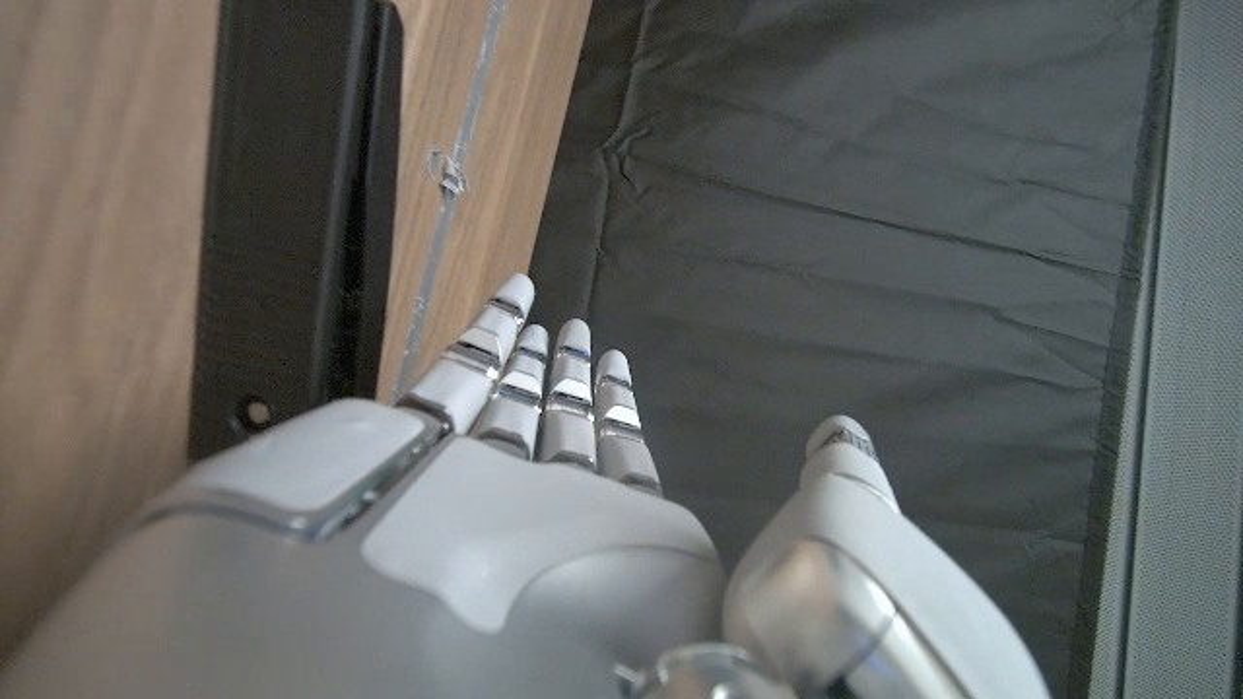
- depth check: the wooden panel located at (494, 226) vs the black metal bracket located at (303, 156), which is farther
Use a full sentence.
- Ranking the wooden panel located at (494, 226) and the black metal bracket located at (303, 156) by depth, the farther comes out as the wooden panel.
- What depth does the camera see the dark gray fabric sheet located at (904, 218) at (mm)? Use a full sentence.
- The dark gray fabric sheet located at (904, 218) appears at a camera distance of 611mm.
